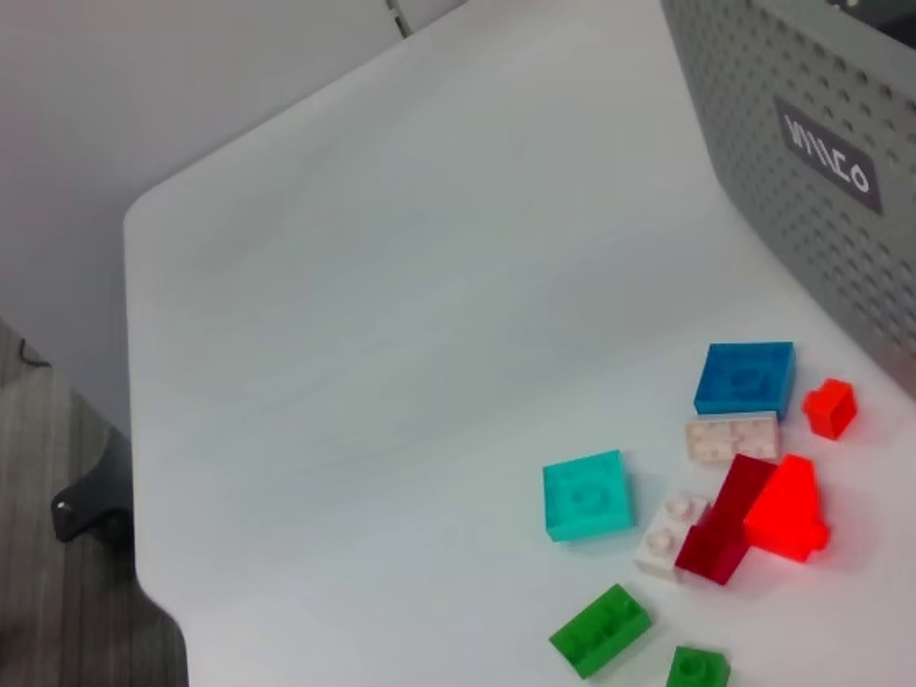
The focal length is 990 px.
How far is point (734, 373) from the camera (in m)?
0.387
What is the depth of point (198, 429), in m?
0.532
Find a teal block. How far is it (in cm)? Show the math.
Location: (587, 495)
Edge pixels: (545, 506), (632, 488)
Span in the image = √((632 − 545)² + (506 − 488)²) = 89 px
Actual span ≈ 3.4 cm
Depth = focal length × actual span / span in the image = 990 × 3.4 / 89 = 37.8 cm
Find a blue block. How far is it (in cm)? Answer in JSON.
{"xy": [744, 377], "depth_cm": 38.5}
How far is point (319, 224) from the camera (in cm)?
60.7
